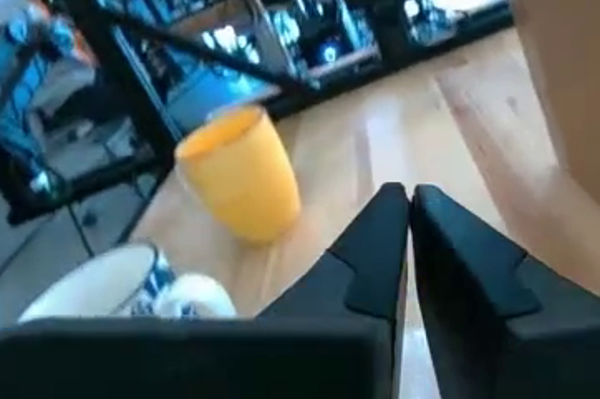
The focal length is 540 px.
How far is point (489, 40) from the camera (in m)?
0.753
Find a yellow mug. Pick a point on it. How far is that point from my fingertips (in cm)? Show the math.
Where the fingertips would meet: pixel (424, 216), depth ~ 10.9 cm
Yellow mug: pixel (231, 156), depth ~ 44.0 cm
Forward = object depth - fingertip depth = 44.0 - 10.9 = 33.1 cm
Right of the fingertips ~ -12.6 cm
Down from the fingertips ~ 0.7 cm
Straight-line distance = sqrt(forward**2 + right**2 + down**2) = sqrt(33.1**2 + (-12.6)**2 + 0.7**2) = 35.4 cm
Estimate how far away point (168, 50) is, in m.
0.828
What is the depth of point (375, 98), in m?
0.724
